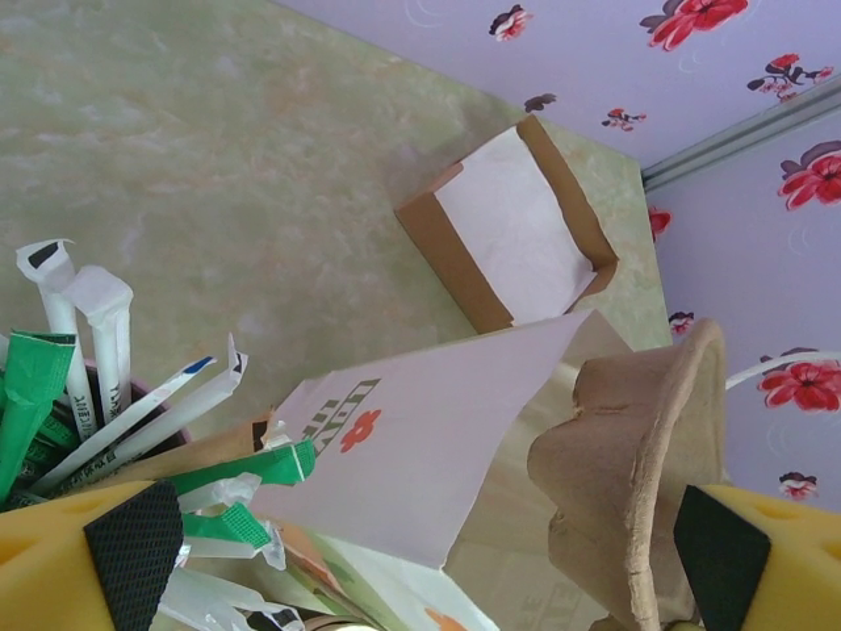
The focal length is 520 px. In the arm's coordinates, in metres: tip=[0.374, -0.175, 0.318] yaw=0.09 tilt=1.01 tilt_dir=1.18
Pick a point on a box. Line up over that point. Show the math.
Box: pixel (422, 216)
Going straight down, the gripper lands at: (242, 482)
Gap right in the image ≈ 0.187 m
Gap up in the image ≈ 0.242 m
Image right, in the arm's axes = (cos(yaw), sin(yaw)) = (cos(0.09), sin(0.09)) = (0.996, 0.090)
Image up, in the arm's axes = (-sin(yaw), cos(yaw)) = (-0.090, 0.996)
Move = gap right × image right + gap up × image up = 0.187 × (0.996, 0.090) + 0.242 × (-0.090, 0.996) = (0.164, 0.258) m
Goal = tip + move = (0.374, -0.175) + (0.164, 0.258) = (0.538, 0.083) m
Distance to move = √(0.164² + 0.258²) = 0.306 m
Lined up before the move (within 0.02 m)? 0.306 ≥ 0.02, so no
